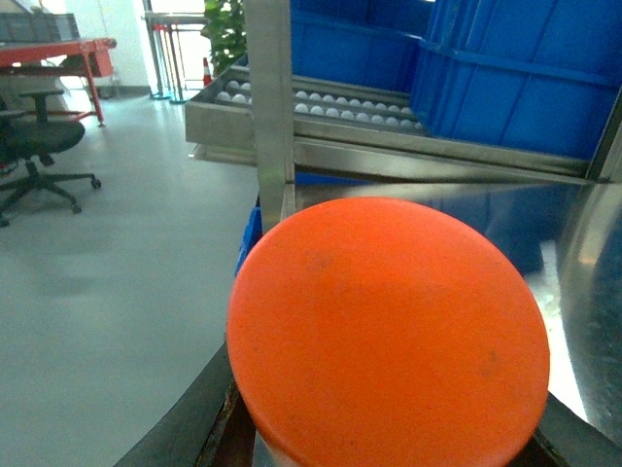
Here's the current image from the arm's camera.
(1) depth of the orange disc @ 389,326
Solution: about 6.2 cm
(2) Give me the range from the camera to the point at 338,440.
Solution: about 5.8 cm
(3) the depth at the point at 496,51?
Solution: about 69.6 cm
(4) Find the depth of the point at 388,100.
Solution: about 111.0 cm
(5) What distance separates the orange disc @ 389,326 from the point at 388,100?
Solution: about 114.4 cm
(6) Please compare the point at 285,354 and the point at 507,20 and say which is nearer to the camera.
Solution: the point at 285,354
